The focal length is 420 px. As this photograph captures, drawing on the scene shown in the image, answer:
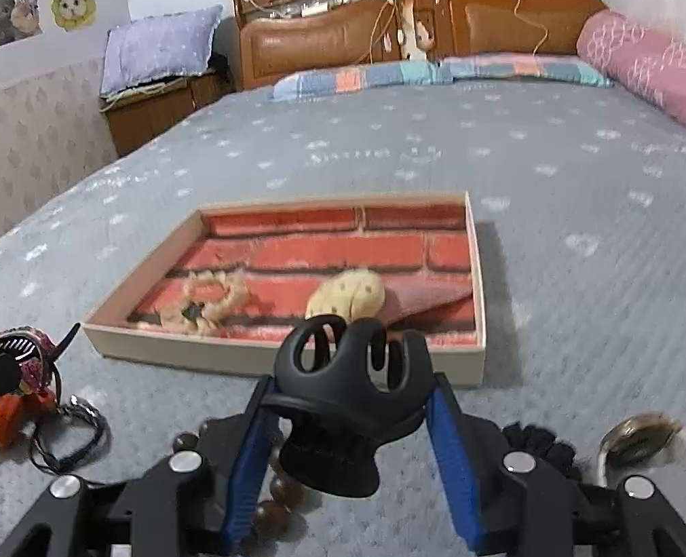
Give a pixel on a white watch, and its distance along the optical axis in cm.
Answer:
[651, 446], 16.7 cm

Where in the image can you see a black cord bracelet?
(74, 443)

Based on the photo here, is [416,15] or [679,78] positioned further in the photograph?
[416,15]

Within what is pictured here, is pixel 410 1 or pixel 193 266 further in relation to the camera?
pixel 410 1

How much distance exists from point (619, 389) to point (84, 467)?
368 mm

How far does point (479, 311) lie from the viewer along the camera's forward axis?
275 mm

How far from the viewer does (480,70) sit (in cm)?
132.9

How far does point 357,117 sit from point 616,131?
626 mm

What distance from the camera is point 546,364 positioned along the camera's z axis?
0.257 m

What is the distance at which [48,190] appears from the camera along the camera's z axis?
1550 millimetres

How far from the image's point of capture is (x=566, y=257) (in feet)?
1.159

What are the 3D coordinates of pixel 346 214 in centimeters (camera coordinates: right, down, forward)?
(0.4, -7.2, 47.0)

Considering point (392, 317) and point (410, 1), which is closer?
point (392, 317)

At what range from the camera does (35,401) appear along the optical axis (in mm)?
259

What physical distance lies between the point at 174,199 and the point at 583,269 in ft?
2.046

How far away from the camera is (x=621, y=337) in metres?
0.257

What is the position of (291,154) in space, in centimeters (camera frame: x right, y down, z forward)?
(-10.2, -24.4, 79.6)

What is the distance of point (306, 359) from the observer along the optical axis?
5.12 inches

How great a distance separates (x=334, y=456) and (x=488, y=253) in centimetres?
32.0
